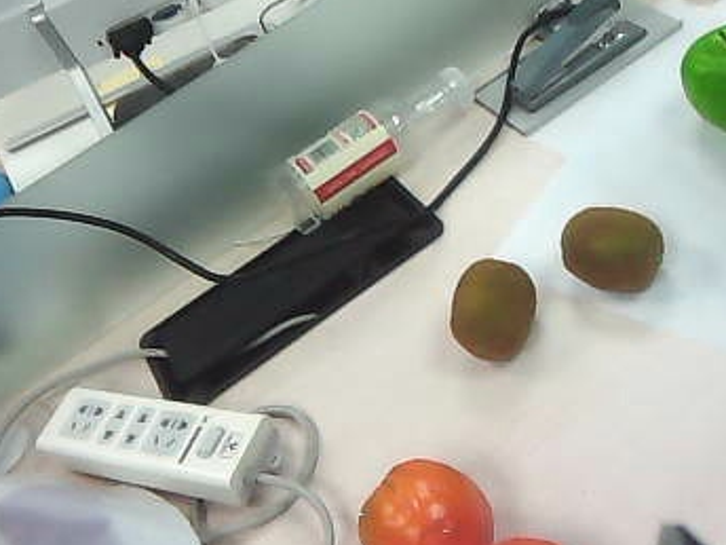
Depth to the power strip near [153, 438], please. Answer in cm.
approx. 69.2 cm
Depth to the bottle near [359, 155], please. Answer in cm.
approx. 82.4 cm
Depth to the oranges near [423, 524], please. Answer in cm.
approx. 53.8 cm
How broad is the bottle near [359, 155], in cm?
approx. 6.4 cm
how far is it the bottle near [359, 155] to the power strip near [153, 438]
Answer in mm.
approx. 284 mm
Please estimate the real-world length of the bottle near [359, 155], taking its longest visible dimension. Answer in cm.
approx. 19.6 cm
